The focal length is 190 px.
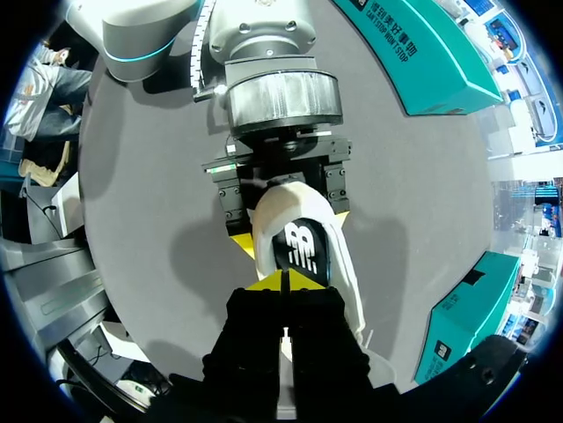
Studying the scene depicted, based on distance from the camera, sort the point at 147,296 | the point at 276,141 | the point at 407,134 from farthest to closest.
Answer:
the point at 407,134, the point at 147,296, the point at 276,141

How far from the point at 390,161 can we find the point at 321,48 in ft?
0.730

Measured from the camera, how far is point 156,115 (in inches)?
8.18

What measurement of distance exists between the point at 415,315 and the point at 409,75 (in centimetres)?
43.9

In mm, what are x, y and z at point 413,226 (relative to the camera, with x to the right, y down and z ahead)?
(206, 37, 250)

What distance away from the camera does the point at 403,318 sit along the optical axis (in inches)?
9.98

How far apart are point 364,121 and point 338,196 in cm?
14.5

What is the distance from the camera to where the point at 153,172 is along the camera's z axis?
0.688ft

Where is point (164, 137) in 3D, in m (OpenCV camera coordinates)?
(-0.169, -0.093, 0.211)

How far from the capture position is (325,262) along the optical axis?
0.602ft

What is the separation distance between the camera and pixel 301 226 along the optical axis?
184 mm

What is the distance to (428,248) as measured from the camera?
10.05 inches

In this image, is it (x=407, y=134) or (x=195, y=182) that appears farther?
(x=407, y=134)

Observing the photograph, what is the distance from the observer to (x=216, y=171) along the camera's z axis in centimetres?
15.1

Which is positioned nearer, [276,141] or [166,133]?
[276,141]

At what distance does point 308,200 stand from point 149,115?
0.271 m

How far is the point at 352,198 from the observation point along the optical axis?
23.8cm
